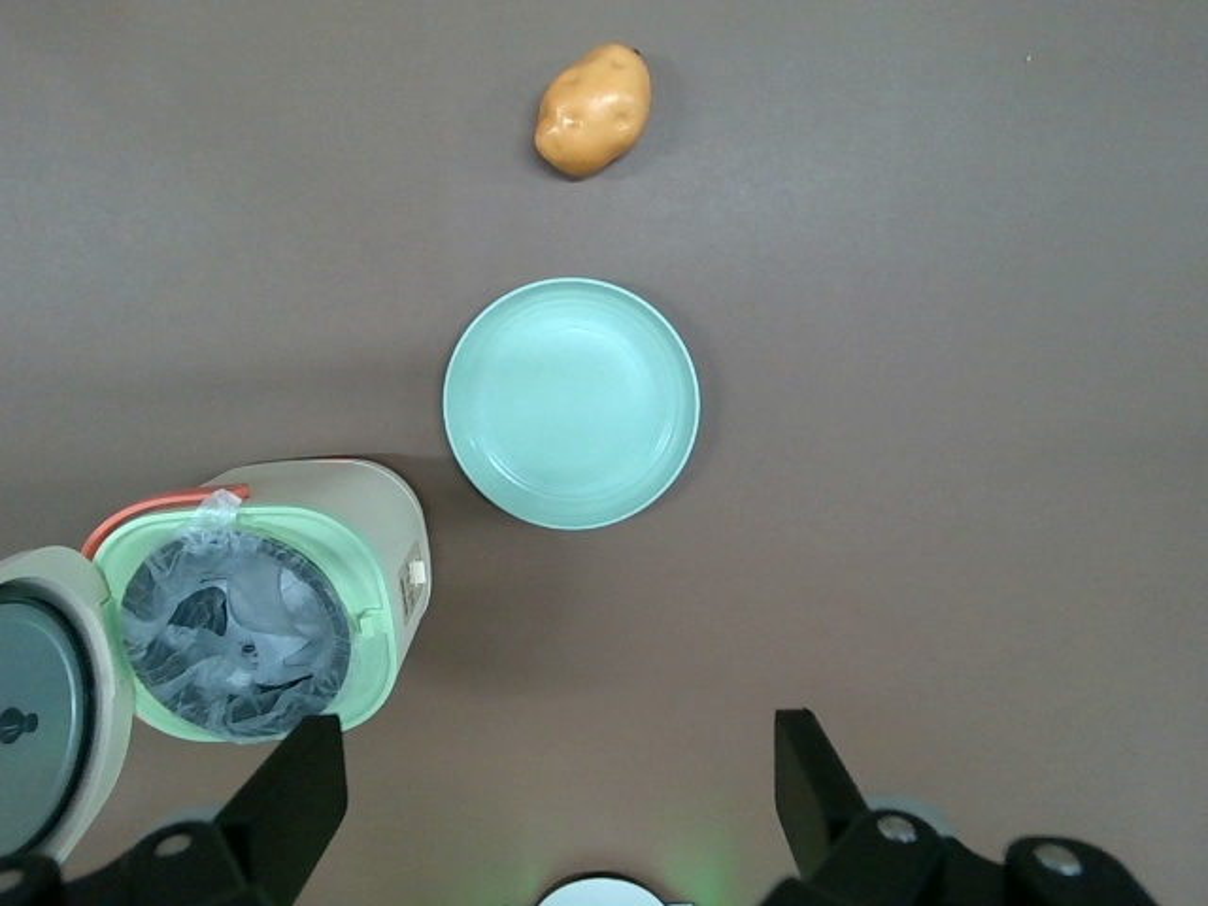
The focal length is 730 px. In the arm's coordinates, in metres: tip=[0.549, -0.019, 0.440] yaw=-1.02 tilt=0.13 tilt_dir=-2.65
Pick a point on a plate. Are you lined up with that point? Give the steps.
Plate: at (572, 404)
Going straight down, the gripper lands at: (605, 380)
Gap right in the picture ≈ -0.027 m
Gap up in the picture ≈ -0.019 m
Picture right, in the arm's axes = (cos(yaw), sin(yaw)) = (cos(-1.02), sin(-1.02)) = (0.523, -0.852)
Picture up, in the arm's axes = (-sin(yaw), cos(yaw)) = (0.852, 0.523)
Move = gap right × picture right + gap up × picture up = -0.027 × (0.523, -0.852) + (-0.019) × (0.852, 0.523) = (-0.030, 0.013) m
Goal = tip + move = (0.549, -0.019) + (-0.030, 0.013) = (0.519, -0.006) m
Distance to move = √((-0.030)² + 0.013²) = 0.033 m
Lined up (within 0.02 m)? 0.033 ≥ 0.02, so no
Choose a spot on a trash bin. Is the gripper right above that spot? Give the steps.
Trash bin: at (265, 604)
Going straight down, the gripper lands at: (605, 380)
Gap right in the picture ≈ -0.205 m
Gap up in the picture ≈ -0.102 m
Picture right, in the arm's axes = (cos(yaw), sin(yaw)) = (cos(-1.02), sin(-1.02)) = (0.523, -0.852)
Picture up, in the arm's axes = (-sin(yaw), cos(yaw)) = (0.852, 0.523)
Move = gap right × picture right + gap up × picture up = -0.205 × (0.523, -0.852) + (-0.102) × (0.852, 0.523) = (-0.194, 0.121) m
Goal = tip + move = (0.549, -0.019) + (-0.194, 0.121) = (0.355, 0.102) m
Distance to move = √((-0.194)² + 0.121²) = 0.229 m
Lined up (within 0.02 m)? 0.229 ≥ 0.02, so no
